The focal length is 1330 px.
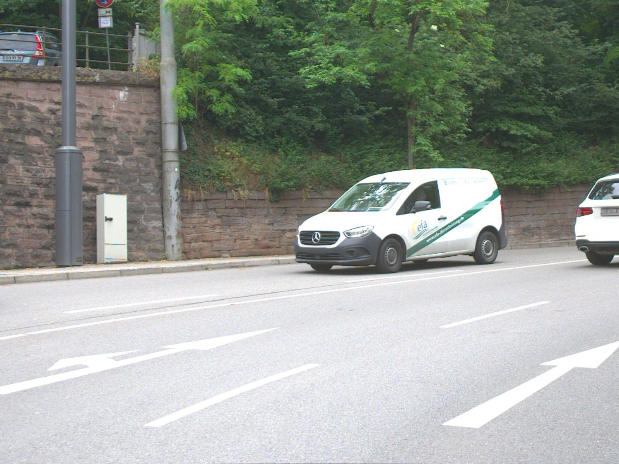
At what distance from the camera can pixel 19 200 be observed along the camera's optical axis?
2560cm

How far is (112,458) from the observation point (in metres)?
7.69

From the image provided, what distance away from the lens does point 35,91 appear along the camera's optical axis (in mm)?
26429

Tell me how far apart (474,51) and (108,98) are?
28.8 feet

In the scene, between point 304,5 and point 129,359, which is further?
point 304,5

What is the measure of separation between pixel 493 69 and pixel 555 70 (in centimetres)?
341

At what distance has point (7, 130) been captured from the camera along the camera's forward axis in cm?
2568

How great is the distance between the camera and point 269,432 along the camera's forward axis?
8601 millimetres

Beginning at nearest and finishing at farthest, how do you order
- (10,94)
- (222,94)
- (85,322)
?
(85,322) < (10,94) < (222,94)

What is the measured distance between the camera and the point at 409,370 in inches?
445

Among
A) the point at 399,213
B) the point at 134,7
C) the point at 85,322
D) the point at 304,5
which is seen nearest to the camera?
the point at 85,322

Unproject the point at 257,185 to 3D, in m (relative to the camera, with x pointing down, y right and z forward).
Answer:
(-1.07, -1.21, 30.47)

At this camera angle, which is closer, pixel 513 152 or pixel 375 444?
pixel 375 444

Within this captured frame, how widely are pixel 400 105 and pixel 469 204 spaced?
38.1 ft

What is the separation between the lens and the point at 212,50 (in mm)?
28033

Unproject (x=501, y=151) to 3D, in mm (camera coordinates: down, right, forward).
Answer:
(-2146, 5172, 35654)

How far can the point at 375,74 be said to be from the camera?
33.2 meters

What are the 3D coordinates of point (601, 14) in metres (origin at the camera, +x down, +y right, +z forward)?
(-7.07, 9.54, 43.38)

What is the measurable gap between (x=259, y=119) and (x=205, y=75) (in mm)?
2271

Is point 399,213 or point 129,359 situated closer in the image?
point 129,359

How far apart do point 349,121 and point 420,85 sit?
13.9 ft

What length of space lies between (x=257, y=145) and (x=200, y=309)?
49.9 feet

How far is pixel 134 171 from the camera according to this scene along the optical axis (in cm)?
2797
